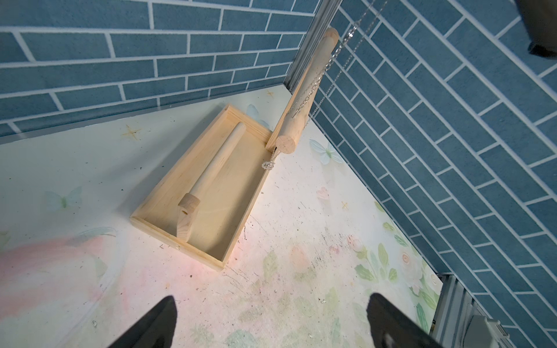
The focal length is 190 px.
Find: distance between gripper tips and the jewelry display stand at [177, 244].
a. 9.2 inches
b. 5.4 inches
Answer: a. 9.2 inches
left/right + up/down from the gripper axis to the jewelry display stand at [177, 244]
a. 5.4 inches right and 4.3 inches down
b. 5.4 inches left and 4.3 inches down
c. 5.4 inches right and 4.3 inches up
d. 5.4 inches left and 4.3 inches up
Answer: b. 5.4 inches left and 4.3 inches down
